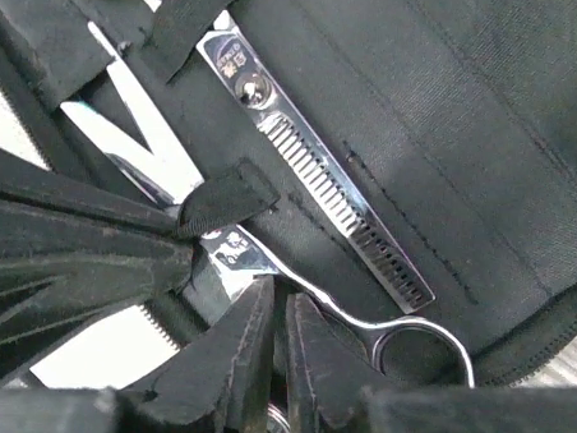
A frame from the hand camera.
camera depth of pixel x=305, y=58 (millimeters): 150
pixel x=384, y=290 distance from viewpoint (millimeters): 149
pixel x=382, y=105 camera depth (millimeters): 143
